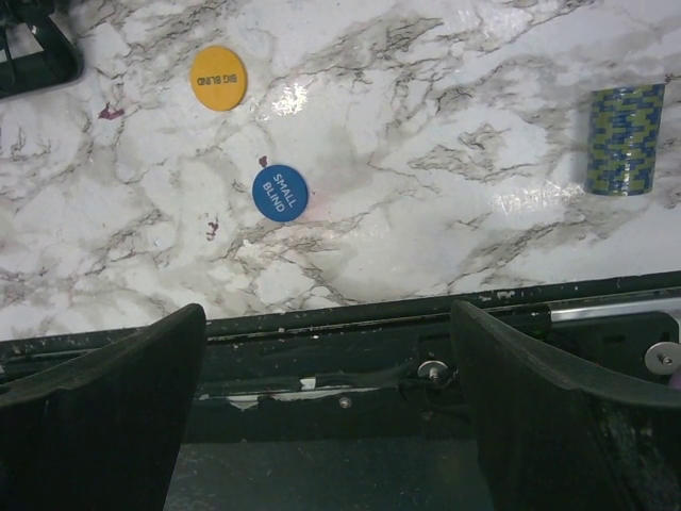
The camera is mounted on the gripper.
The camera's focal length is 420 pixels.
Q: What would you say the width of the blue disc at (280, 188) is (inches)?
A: 1.9in
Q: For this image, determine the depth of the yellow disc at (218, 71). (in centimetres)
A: 32.9cm
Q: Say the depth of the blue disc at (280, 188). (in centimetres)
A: 35.1cm
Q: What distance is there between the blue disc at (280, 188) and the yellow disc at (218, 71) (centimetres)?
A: 10.3cm
